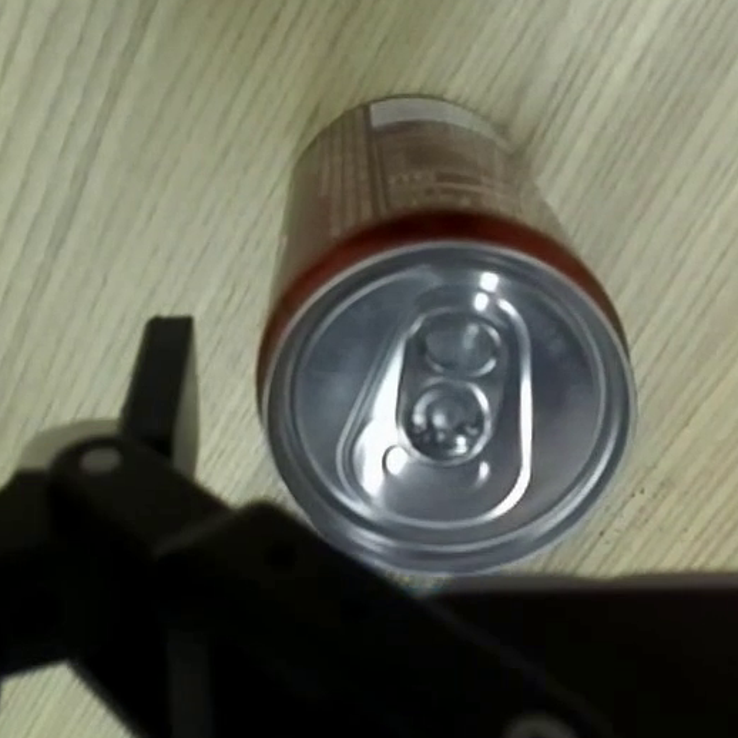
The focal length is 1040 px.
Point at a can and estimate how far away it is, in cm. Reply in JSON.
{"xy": [446, 369], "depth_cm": 15.1}
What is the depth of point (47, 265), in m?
0.259
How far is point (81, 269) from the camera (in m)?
0.259
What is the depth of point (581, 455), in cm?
15.3
